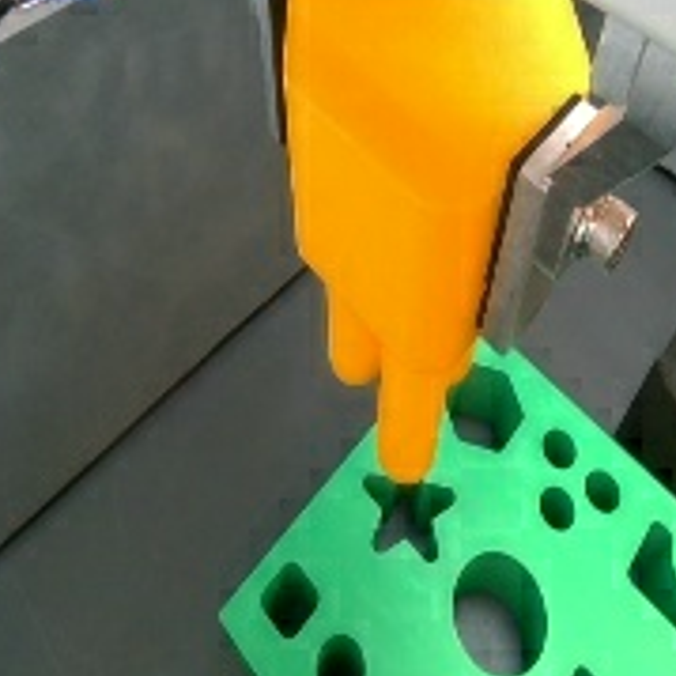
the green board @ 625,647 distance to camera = 32.2 cm.
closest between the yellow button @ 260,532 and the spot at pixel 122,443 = Not in the image.
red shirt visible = NO.
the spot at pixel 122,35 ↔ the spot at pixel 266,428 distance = 22.7 cm.
